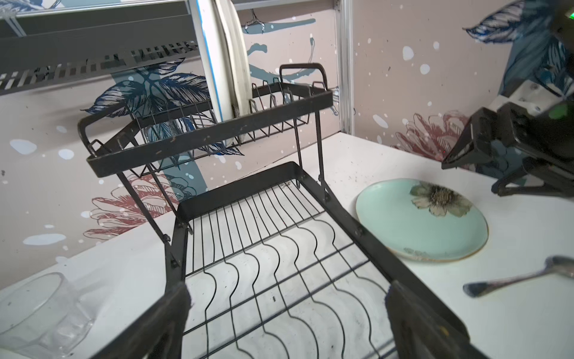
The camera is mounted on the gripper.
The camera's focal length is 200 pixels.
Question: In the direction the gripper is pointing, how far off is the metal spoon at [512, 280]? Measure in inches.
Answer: 4.6 in

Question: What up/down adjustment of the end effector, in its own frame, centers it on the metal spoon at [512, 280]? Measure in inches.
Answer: 5.8 in down

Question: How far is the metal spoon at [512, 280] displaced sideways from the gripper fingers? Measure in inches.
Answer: 11.9 in to the right

